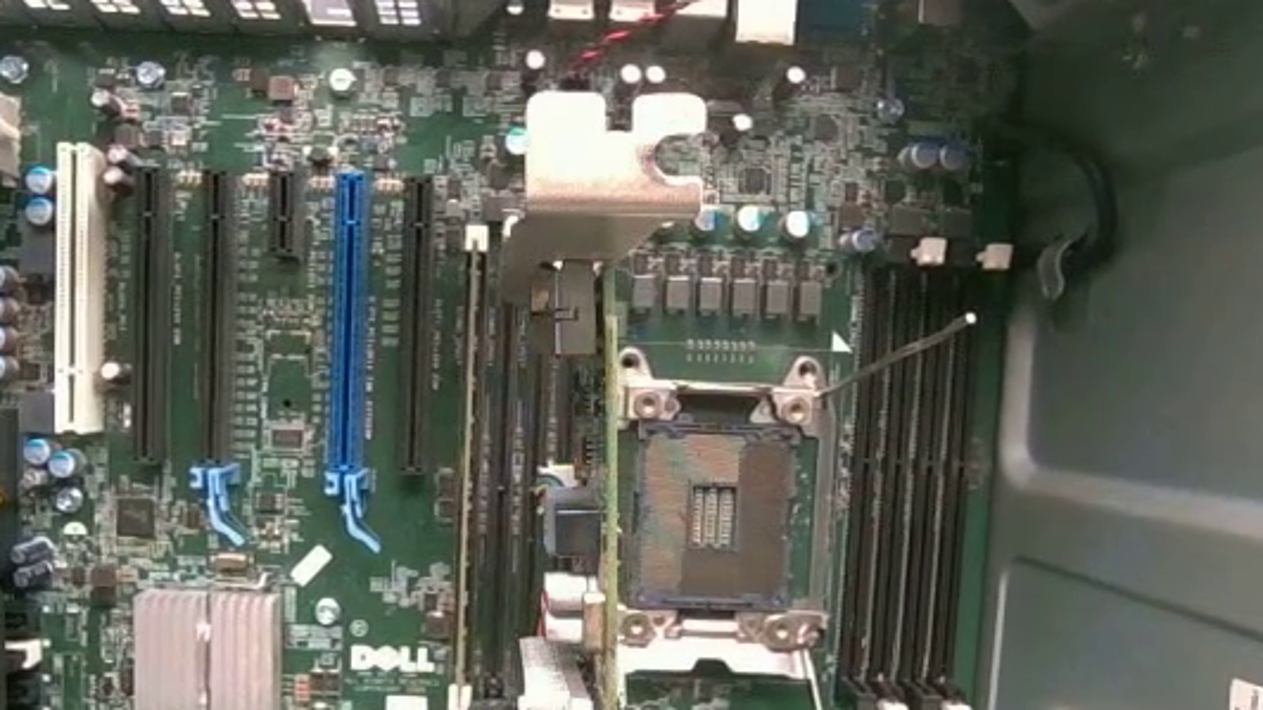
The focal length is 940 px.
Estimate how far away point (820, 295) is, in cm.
28.8
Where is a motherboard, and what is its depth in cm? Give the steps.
Location: (316, 480)
Edge pixels: (26, 475), (989, 439)
Apparent span = √((989 - 26)² + (475 - 439)²) = 964 px
Physical span ≈ 30.2 cm
Depth = focal length · physical span / apparent span = 940 · 30.2 / 964 = 29.4 cm
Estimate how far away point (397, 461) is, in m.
0.286
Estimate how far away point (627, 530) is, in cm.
29.6
